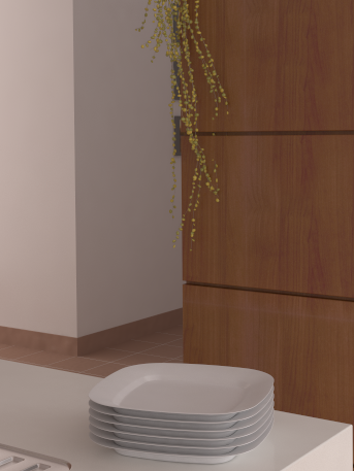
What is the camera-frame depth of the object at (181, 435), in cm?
120.0
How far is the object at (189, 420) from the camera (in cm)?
120.0
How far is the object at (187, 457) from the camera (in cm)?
120.1
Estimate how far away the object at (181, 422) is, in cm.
120.0
